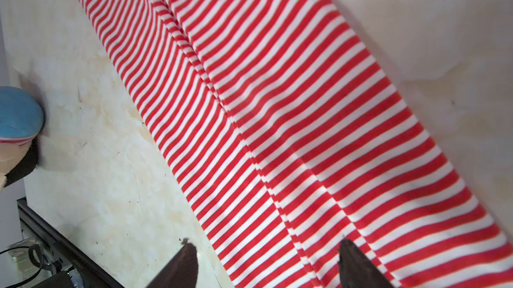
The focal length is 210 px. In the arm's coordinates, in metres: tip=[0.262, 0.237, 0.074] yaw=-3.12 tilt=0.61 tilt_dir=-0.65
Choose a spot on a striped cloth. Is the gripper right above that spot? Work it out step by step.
Striped cloth: at (303, 158)
Spot straight below the gripper: (313, 204)
Error right in the image ≈ -0.007 m
Error up in the image ≈ 0.030 m
Image right, in the arm's axes = (cos(yaw), sin(yaw)) = (cos(-3.12), sin(-3.12)) = (-1.000, -0.022)
Image up, in the arm's axes = (-sin(yaw), cos(yaw)) = (0.022, -1.000)
Move = error right · image right + error up · image up = -0.007 · (-1.000, -0.022) + 0.030 · (0.022, -1.000) = (0.008, -0.030) m
Target = tip + move = (0.262, 0.237) + (0.008, -0.030) = (0.270, 0.207) m
Distance to move = √(0.008² + (-0.030)²) = 0.031 m
Lined up (within 0.02 m)? 0.031 ≥ 0.02, so no
